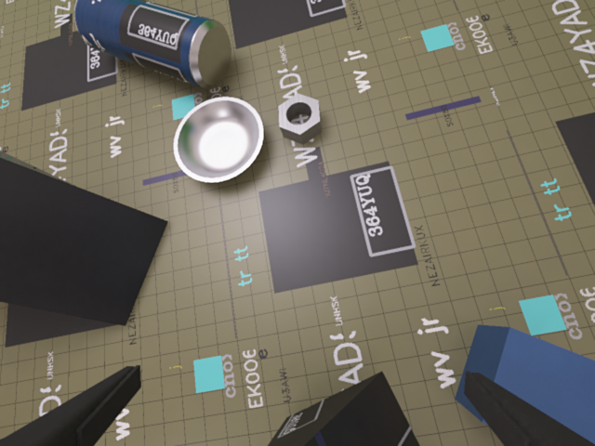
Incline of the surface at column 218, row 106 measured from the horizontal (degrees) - 56°
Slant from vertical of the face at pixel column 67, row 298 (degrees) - 43°
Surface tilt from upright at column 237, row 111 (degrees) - 40°
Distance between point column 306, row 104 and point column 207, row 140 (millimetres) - 89 mm
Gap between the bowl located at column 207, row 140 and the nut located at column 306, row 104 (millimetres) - 13 mm
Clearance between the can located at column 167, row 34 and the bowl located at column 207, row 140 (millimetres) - 15 mm
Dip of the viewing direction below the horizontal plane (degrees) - 72°
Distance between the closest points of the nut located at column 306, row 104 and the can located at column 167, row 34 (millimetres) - 67 mm
